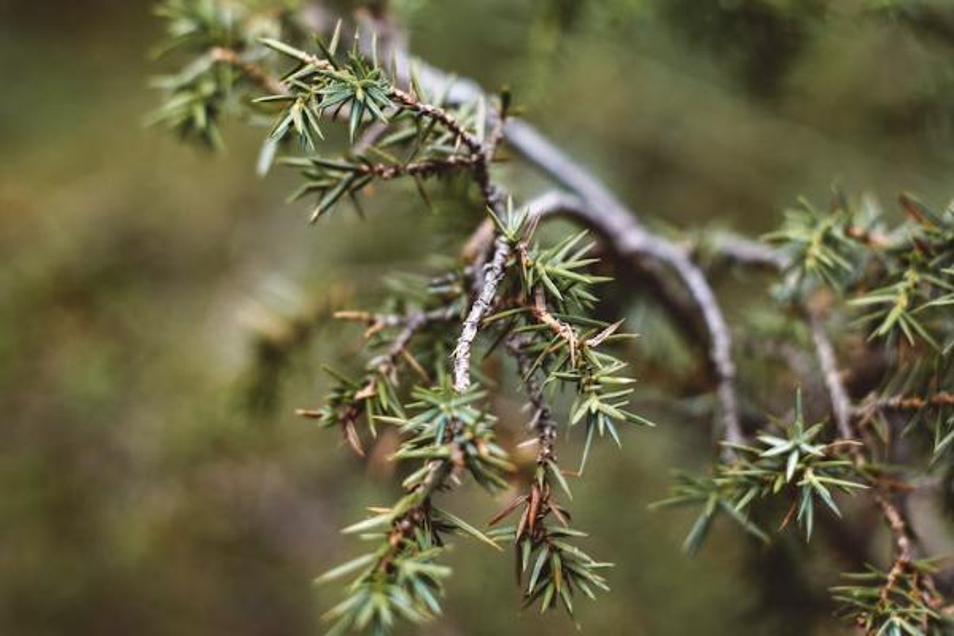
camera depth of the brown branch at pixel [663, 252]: 0.294 meters.
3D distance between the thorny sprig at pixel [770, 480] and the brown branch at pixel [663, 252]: 0.086 meters.
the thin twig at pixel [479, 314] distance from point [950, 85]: 0.205 meters.
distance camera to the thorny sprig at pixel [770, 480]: 0.227 meters.
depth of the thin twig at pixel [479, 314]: 0.210 meters.
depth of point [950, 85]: 0.332 meters.
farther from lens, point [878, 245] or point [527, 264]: Point [878, 245].
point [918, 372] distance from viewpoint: 0.245 meters.
